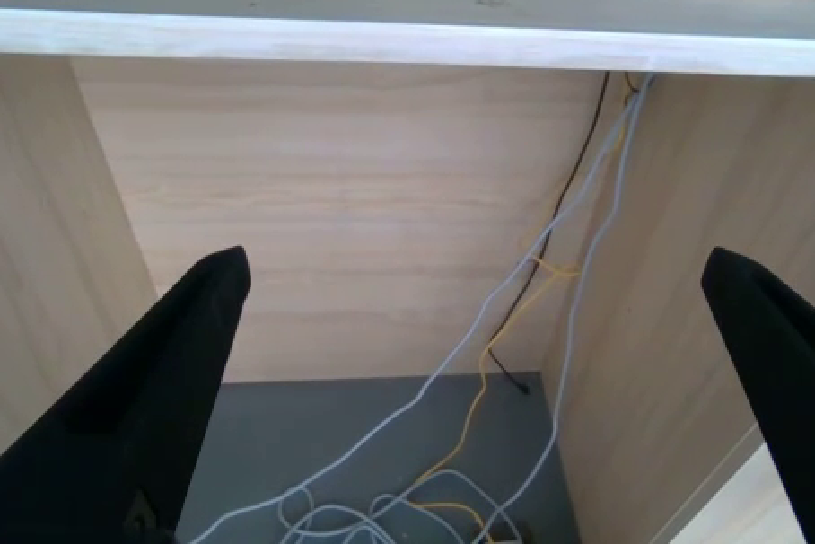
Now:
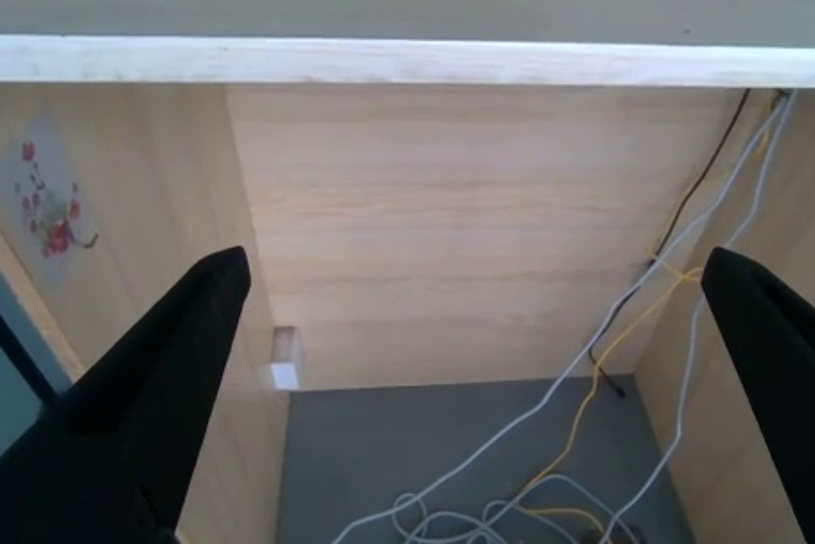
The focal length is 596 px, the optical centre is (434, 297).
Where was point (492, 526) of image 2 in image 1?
[376, 520]
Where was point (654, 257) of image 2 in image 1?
[540, 254]
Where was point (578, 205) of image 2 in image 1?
[454, 200]
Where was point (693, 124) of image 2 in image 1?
[558, 121]
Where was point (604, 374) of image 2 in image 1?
[504, 371]
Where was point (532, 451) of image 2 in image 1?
[426, 445]
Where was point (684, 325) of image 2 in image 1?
[565, 322]
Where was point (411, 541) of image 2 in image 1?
[294, 533]
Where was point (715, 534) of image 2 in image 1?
[595, 531]
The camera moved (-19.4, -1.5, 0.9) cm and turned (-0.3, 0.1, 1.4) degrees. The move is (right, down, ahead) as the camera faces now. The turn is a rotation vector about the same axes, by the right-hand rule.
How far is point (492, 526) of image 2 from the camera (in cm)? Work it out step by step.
Match in image 1: (376, 520)
Lens distortion: small
Corrected for the turn = (376, 520) rotated by (0.3, -0.1, -1.4) degrees = (380, 518)
Shift in x = 380 − 492 = -112 px
Pixels from centre = 380 − 434 = -54 px
Depth = (focal length × move right − pixels from centre × move ahead) ÷ shift = (596 × (-19.4) − (-54) × 0.9) ÷ (-112) = (-11562.4 − (-48.6)) ÷ (-112) = -11513.8 ÷ (-112) = 102.8 cm
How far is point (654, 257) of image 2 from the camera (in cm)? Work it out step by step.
Match in image 1: (540, 254)
Lens distortion: small
Corrected for the turn = (540, 254) rotated by (0.3, -0.1, -1.4) degrees = (538, 248)
Shift in x = 538 − 654 = -116 px
Pixels from centre = 538 − 434 = 104 px
Depth = (focal length × move right − pixels from centre × move ahead) ÷ shift = (596 × (-19.4) − 104 × 0.9) ÷ (-116) = (-11562.4 − 93.6) ÷ (-116) = -11656 ÷ (-116) = 100.5 cm
